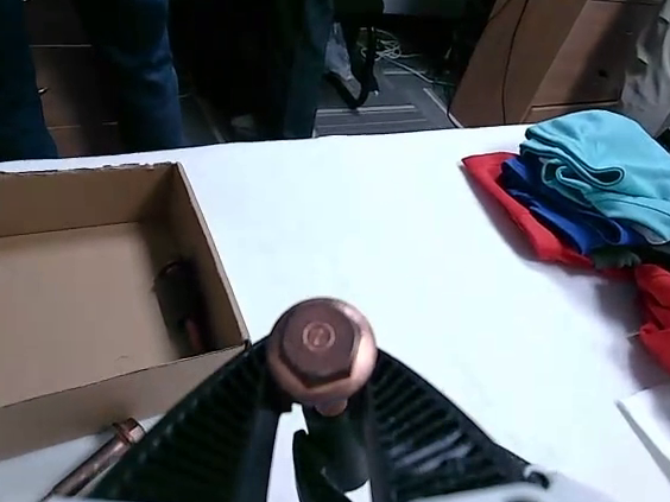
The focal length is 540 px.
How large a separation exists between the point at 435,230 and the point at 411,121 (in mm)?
1619

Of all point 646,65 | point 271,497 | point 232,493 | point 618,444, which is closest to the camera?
point 232,493

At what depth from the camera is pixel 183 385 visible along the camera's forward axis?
297 millimetres

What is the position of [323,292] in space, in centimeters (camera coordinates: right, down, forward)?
(-0.8, 3.1, 40.2)

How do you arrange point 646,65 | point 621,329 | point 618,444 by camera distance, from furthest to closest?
1. point 646,65
2. point 621,329
3. point 618,444

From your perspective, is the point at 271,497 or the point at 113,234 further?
the point at 113,234

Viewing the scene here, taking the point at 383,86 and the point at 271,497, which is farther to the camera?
the point at 383,86

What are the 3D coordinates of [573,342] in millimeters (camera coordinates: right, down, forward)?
(189, 73, 423)

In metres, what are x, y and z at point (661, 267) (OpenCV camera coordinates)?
(0.267, 0.014, 0.435)

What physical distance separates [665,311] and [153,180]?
15.61 inches

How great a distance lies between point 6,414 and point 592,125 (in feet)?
1.760

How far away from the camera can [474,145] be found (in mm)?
598

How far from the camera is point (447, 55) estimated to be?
2.450m

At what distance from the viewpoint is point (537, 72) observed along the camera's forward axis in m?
1.776

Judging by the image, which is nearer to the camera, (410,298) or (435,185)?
(410,298)

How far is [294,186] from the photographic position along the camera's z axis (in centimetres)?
48.5

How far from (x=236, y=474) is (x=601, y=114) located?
0.575 metres

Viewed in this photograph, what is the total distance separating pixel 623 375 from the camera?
409mm

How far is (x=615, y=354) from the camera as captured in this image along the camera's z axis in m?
0.424

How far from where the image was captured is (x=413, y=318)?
403mm

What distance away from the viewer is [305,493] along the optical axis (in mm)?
161

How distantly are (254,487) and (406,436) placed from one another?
27mm

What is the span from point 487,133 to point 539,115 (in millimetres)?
1424
